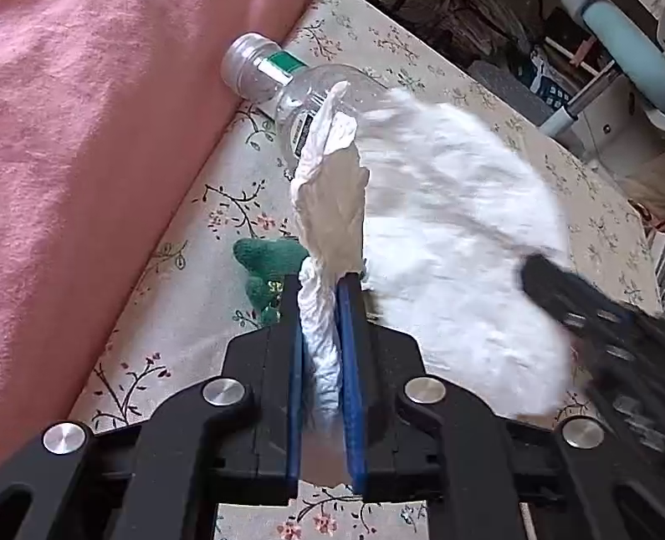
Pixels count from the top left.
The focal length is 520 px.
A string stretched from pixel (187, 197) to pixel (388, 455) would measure 20.4 centimeters.
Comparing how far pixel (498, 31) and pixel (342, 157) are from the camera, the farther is pixel (498, 31).
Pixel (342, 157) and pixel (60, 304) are 12.3 centimeters apart.
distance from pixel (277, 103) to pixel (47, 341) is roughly 18.9 centimeters
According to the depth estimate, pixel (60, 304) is 17.2 centimeters from the camera.
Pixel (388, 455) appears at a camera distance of 7.7 centimeters.
